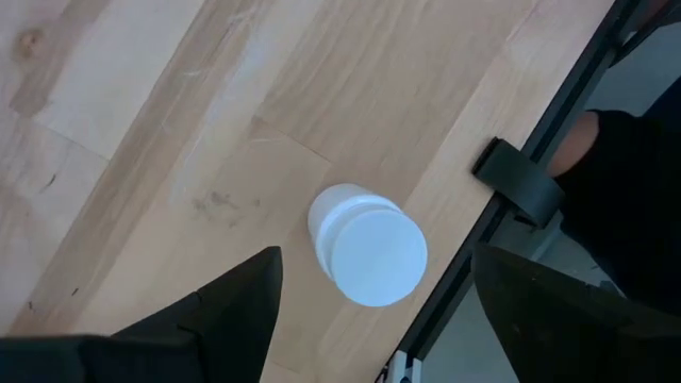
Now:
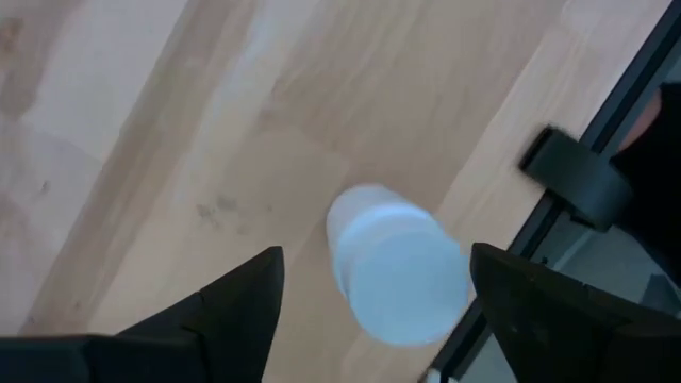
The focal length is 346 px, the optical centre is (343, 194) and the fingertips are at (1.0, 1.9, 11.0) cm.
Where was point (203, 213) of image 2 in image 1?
[199, 206]
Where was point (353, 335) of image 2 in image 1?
[335, 311]
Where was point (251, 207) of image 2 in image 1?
[242, 202]
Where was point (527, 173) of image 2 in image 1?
[478, 178]
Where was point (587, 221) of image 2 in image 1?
[528, 220]
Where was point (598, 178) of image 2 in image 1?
[537, 183]
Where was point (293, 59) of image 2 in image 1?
[282, 75]
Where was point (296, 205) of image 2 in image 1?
[282, 200]
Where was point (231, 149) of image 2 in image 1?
[226, 150]
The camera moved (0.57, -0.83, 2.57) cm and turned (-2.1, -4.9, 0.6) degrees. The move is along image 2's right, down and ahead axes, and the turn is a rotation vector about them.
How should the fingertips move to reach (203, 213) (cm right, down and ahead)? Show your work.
Same point in image 1: (199, 206)
Lens distortion: small
Corrected for the turn = (199, 206) rotated by (2.1, 4.9, -0.6) degrees = (233, 194)
Shift in x = 233 - 203 = 30 px
Pixels from centre = 233 - 343 = -110 px
Depth = (focal length * move right - pixels from centre * move ahead) / shift = (346 * 0.57 - (-110) * 2.57) / 30 = (197.22 - (-282.7)) / 30 = 479.92 / 30 = 16.0 cm
Right of the camera = (x - centre x) * depth / focal length = (203 - 343) * 16.0 / 346 = -6.5 cm
Down from the camera = (y - centre y) * depth / focal length = (213 - 194) * 16.0 / 346 = 0.9 cm
Offset = (right, down, depth) - fingertips = (-6.5, 0.9, 16.0) - (1.0, 1.9, 11.0) = (-7.5, -1.0, 5.0) cm
Between the fingers? no
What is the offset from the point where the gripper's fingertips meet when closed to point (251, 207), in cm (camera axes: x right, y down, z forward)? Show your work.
Same point in image 1: (242, 202)
Lens distortion: small
Corrected for the turn = (242, 202) rotated by (2.1, 4.9, -0.6) degrees = (273, 190)
Shift in x = 273 - 251 = 22 px
Pixels from centre = 273 - 343 = -70 px
Depth = (focal length * move right - pixels from centre * move ahead) / shift = (346 * 0.57 - (-70) * 2.57) / 22 = (197.22 - (-179.9)) / 22 = 377.12 / 22 = 17.1 cm
Right of the camera = (x - centre x) * depth / focal length = (251 - 343) * 17.1 / 346 = -4.5 cm
Down from the camera = (y - centre y) * depth / focal length = (207 - 194) * 17.1 / 346 = 0.6 cm
Offset = (right, down, depth) - fingertips = (-4.5, 0.6, 17.1) - (1.0, 1.9, 11.0) = (-5.5, -1.3, 6.1) cm
Between the fingers? no
